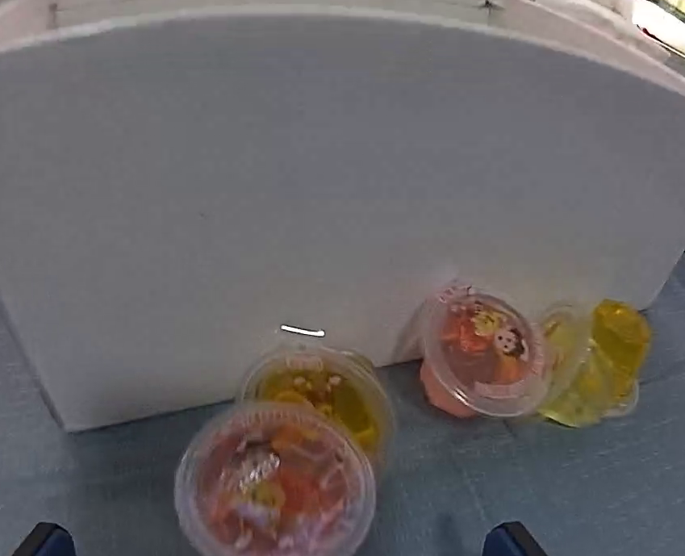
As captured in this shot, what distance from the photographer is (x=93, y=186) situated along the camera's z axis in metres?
0.09

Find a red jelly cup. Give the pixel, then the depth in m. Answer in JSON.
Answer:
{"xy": [276, 499], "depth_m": 0.104}

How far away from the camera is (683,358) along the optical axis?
0.21 metres

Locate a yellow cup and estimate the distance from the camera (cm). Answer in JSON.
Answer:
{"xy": [324, 390], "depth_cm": 12.7}

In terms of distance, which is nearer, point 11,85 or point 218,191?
point 11,85

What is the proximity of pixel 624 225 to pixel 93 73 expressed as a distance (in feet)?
0.60

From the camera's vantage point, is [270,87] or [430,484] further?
[430,484]

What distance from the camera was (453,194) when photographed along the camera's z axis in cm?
13.3

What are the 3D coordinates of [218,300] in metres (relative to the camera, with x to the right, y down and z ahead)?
(-0.032, 0.005, 0.127)

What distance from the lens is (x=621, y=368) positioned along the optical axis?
0.583 feet

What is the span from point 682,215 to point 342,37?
0.18 meters

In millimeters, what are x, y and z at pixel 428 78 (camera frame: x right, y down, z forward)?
(20, -46, 107)

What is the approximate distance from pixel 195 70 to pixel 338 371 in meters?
0.08

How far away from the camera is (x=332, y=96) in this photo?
0.10m

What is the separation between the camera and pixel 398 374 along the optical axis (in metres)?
0.18

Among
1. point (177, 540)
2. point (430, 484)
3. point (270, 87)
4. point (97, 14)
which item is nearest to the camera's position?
point (270, 87)

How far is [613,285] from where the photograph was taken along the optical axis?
20.3 centimetres

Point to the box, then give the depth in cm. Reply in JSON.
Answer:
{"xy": [332, 189], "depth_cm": 11.8}

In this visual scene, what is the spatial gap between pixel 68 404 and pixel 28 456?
2.5 cm

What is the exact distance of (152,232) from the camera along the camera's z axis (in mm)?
106
